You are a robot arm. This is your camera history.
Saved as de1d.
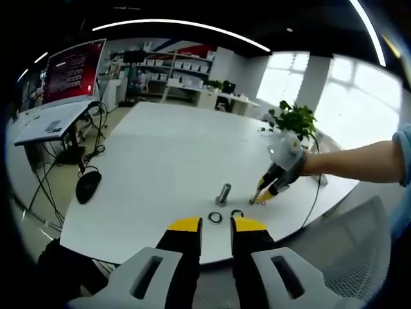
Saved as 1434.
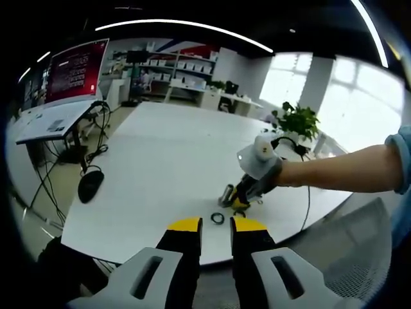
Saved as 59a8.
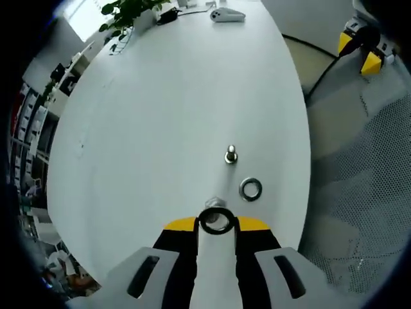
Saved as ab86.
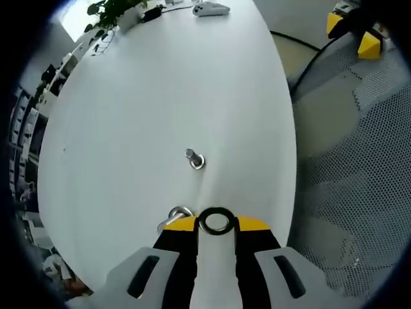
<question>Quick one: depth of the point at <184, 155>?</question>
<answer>19.7 cm</answer>
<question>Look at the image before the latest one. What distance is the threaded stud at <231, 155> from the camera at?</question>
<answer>20.2 cm</answer>
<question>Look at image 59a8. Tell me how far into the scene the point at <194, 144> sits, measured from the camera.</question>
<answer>23.1 cm</answer>
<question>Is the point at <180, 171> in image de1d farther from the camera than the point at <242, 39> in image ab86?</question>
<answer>yes</answer>
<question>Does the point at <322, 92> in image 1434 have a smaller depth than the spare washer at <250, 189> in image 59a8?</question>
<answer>no</answer>
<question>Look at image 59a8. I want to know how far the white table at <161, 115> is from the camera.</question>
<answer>25.4 cm</answer>
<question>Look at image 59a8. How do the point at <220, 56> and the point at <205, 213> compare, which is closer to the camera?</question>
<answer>the point at <205, 213></answer>
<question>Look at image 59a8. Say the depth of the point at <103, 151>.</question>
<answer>25.8 cm</answer>
